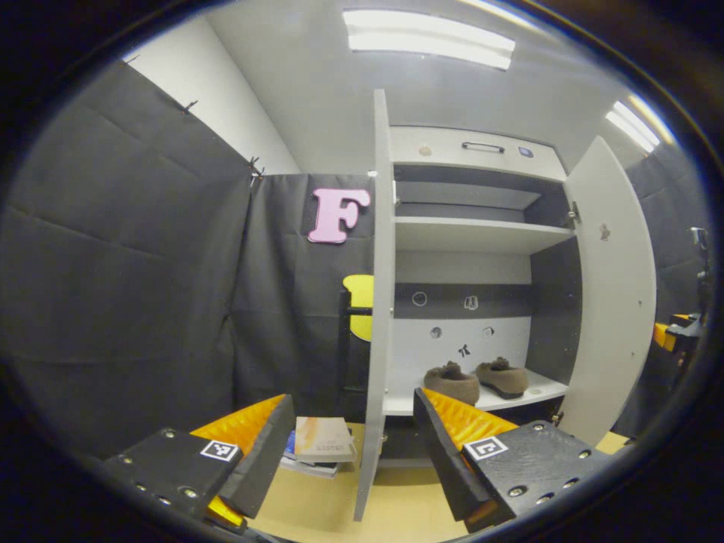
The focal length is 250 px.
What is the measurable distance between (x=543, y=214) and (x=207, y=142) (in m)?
1.50

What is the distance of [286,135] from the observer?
9.026 ft

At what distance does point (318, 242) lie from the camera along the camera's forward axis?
1260 millimetres

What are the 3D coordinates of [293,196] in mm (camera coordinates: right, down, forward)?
(-401, -511, 1334)

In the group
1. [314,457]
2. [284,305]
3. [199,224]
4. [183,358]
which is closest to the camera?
[314,457]

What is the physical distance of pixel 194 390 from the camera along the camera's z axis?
713 millimetres

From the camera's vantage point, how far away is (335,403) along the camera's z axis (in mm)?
1003

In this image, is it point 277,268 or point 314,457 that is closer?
point 314,457

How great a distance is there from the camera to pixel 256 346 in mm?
1059

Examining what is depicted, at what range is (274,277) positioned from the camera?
3.841 feet

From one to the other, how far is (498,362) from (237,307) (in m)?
1.16

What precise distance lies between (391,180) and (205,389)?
1128 millimetres

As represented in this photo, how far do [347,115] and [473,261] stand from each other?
2753 millimetres

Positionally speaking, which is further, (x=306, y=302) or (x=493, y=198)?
(x=306, y=302)

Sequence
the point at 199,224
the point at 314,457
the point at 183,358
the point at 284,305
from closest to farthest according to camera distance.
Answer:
the point at 314,457, the point at 183,358, the point at 199,224, the point at 284,305

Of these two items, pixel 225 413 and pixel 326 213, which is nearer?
pixel 225 413

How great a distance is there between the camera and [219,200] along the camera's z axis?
1.03 meters

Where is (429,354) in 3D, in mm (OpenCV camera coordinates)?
(220, 298, 712)

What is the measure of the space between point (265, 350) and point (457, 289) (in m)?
0.92

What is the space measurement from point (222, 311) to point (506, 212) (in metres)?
1.34

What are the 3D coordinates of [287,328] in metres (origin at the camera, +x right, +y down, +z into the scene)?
(-0.360, 0.317, 1.108)

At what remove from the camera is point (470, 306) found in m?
0.73

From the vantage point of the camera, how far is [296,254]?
48.60 inches
